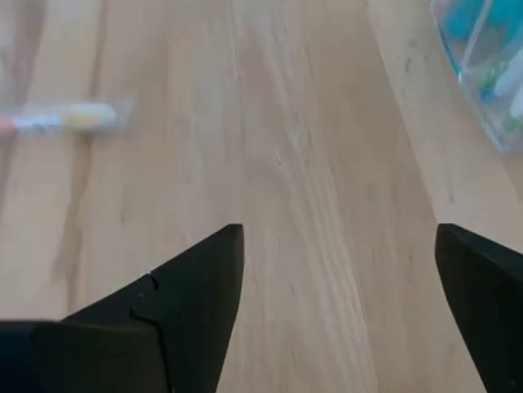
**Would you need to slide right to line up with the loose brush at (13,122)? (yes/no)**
No.

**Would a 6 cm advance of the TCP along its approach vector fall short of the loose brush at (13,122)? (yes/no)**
Yes.

